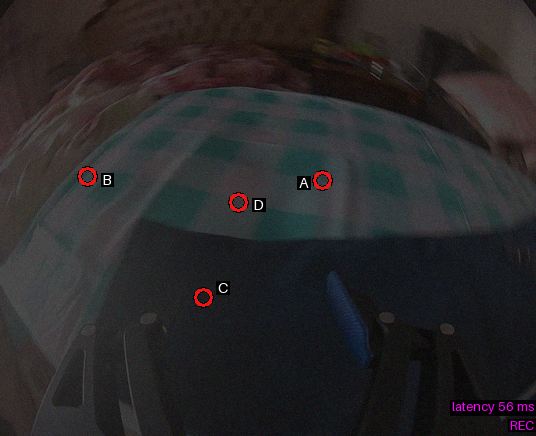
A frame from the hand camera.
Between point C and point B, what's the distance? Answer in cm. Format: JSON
{"estimate_cm": 26.4}
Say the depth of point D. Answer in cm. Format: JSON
{"estimate_cm": 22.4}
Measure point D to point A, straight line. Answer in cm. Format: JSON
{"estimate_cm": 10.1}
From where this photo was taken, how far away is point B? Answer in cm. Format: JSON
{"estimate_cm": 24.5}
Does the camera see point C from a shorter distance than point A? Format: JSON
{"estimate": true}
